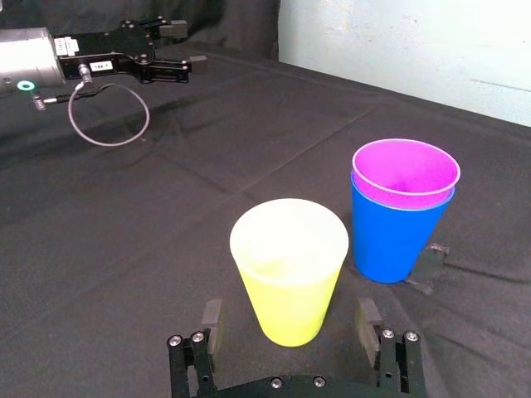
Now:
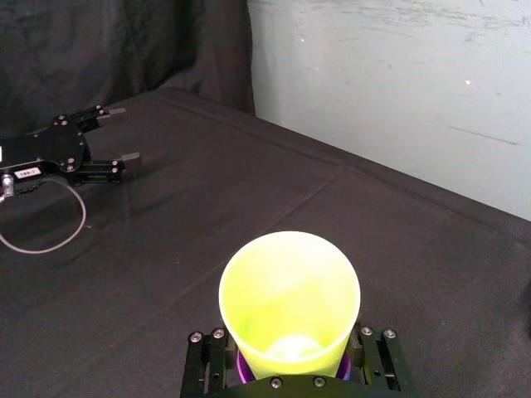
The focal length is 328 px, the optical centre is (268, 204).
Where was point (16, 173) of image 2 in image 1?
[91, 65]
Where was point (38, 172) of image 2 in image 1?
[110, 66]
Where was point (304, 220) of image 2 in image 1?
[354, 134]
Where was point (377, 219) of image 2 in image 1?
[423, 134]
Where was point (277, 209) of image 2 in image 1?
[325, 127]
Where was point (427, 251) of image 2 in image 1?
[474, 155]
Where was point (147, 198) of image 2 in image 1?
[195, 120]
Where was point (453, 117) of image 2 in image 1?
[477, 69]
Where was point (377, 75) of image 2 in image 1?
[402, 31]
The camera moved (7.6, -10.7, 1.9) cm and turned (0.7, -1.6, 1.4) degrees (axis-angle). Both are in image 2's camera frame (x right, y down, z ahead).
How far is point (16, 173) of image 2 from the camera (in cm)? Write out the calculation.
Same point in image 1: (91, 65)
Lens distortion: small
Corrected for the turn = (91, 65) rotated by (-0.7, 1.6, -1.4) degrees = (100, 76)
Shift in y = 76 - 173 = -97 px
Pixels from centre = 76 - 204 = -128 px
Depth = (focal length * move down - pixels from centre * move ahead) / shift = (328 * (-10.7) - (-128) * 1.9) / (-97) = (-3509.6 - (-243.2)) / (-97) = -3266.4 / (-97) = 33.7 cm
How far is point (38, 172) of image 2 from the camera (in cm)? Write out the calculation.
Same point in image 1: (110, 66)
Lens distortion: small
Corrected for the turn = (110, 66) rotated by (-0.7, 1.6, -1.4) degrees = (119, 76)
Shift in y = 76 - 172 = -96 px
Pixels from centre = 76 - 204 = -128 px
Depth = (focal length * move down - pixels from centre * move ahead) / shift = (328 * (-10.7) - (-128) * 1.9) / (-96) = (-3509.6 - (-243.2)) / (-96) = -3266.4 / (-96) = 34.0 cm
